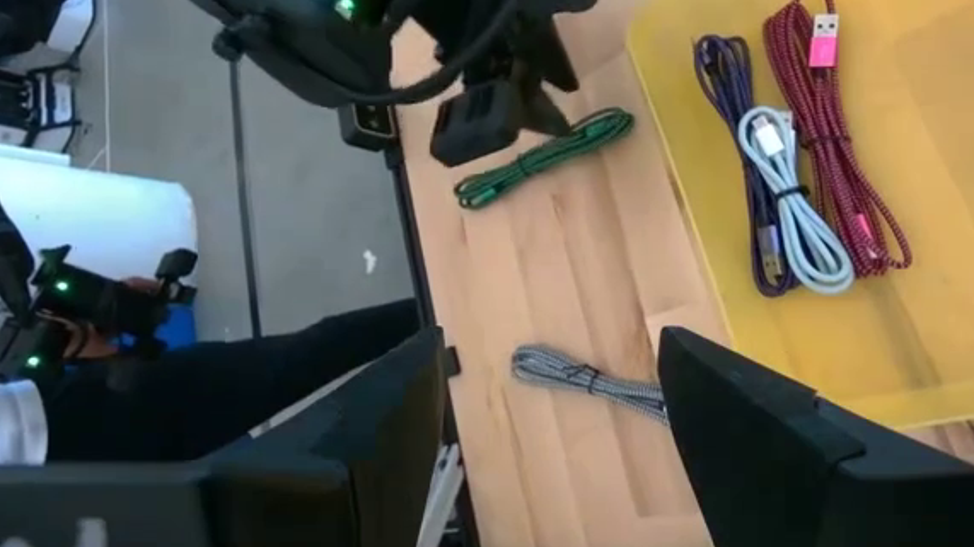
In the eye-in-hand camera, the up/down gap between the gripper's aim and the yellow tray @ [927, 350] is 8.9 cm down.
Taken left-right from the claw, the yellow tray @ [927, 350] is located 20.3 cm to the right.
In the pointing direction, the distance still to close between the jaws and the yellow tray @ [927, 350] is 14.9 cm.
